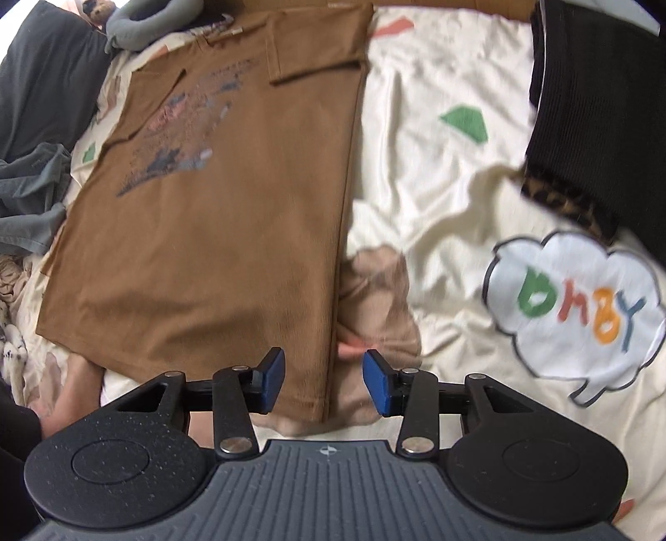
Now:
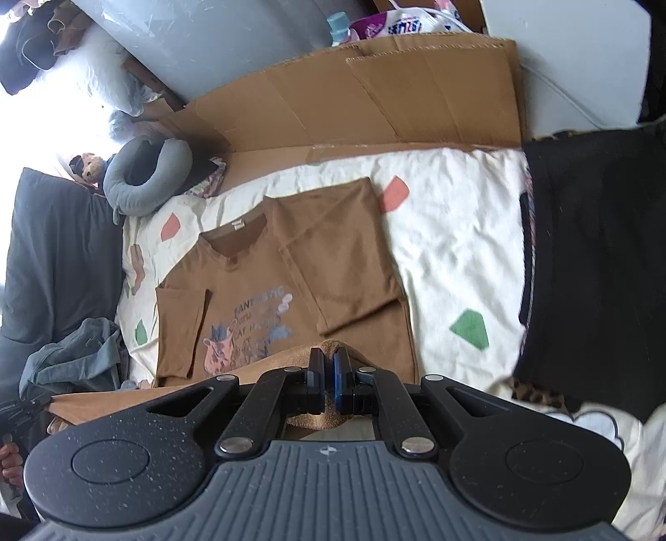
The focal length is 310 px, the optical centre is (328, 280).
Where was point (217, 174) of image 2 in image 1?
[221, 24]
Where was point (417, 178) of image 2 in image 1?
[425, 20]
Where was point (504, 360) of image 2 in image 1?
[509, 155]
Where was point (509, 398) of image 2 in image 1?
[515, 200]
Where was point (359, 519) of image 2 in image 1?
on the gripper
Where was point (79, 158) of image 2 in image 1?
[94, 0]
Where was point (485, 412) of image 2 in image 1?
on the gripper
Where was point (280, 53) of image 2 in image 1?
out of view
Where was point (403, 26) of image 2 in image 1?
out of view
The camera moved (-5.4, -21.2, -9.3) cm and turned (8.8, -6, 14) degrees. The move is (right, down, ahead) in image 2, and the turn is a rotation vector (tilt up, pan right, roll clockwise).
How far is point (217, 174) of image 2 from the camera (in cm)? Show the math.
Match in image 1: (221, 24)
Lens distortion: too large to triangulate
Estimated depth ≈ 80.7 cm
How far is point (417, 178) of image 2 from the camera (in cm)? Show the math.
Match in image 1: (425, 20)
Lens distortion: too large to triangulate
Estimated depth ≈ 47.5 cm
